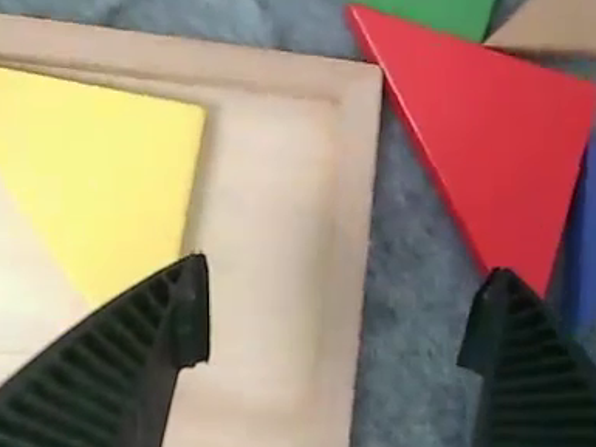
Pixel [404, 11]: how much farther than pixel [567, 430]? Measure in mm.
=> 89
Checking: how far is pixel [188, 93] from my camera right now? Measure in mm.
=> 177
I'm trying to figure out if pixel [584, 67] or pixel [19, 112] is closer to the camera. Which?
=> pixel [19, 112]
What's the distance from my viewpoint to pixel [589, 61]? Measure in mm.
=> 195
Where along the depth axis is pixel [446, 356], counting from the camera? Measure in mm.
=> 190
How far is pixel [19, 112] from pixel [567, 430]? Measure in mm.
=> 136
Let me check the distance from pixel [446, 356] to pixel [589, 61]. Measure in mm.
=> 88
